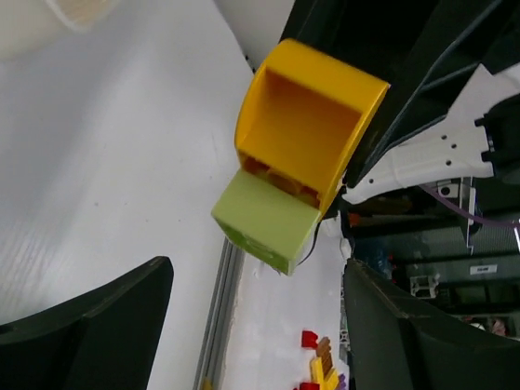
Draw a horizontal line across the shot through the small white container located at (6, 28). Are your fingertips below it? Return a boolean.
True
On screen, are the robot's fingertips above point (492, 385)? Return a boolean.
True
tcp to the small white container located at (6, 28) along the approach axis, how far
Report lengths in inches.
6.4
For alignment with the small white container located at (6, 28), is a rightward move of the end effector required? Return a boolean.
False
